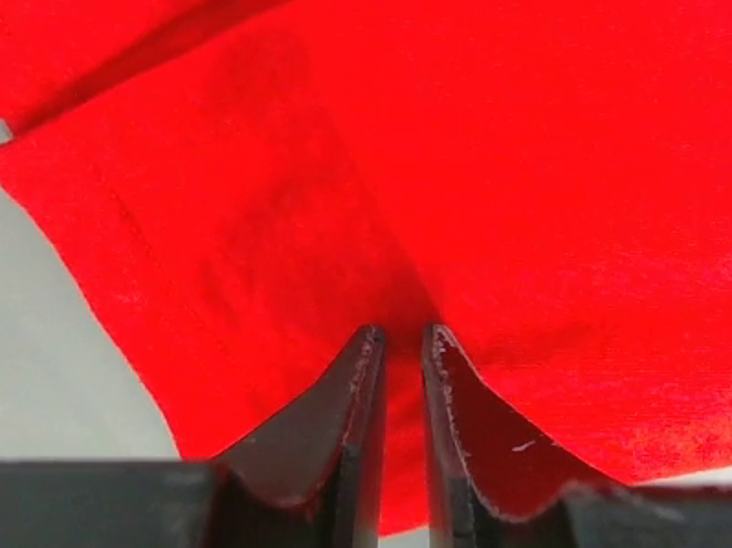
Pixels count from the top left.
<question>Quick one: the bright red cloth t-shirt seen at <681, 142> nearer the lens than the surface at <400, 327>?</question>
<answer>Yep.</answer>
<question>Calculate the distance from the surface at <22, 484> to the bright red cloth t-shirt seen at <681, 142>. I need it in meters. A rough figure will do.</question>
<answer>0.11 m</answer>
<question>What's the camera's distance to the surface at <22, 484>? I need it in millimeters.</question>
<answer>I'd estimate 35 mm.</answer>
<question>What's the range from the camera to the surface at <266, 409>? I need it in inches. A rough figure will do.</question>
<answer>Maybe 7 in.</answer>
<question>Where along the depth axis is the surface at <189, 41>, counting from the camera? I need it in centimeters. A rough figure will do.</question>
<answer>Approximately 13 cm.</answer>
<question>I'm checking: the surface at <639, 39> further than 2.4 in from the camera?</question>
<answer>Yep.</answer>
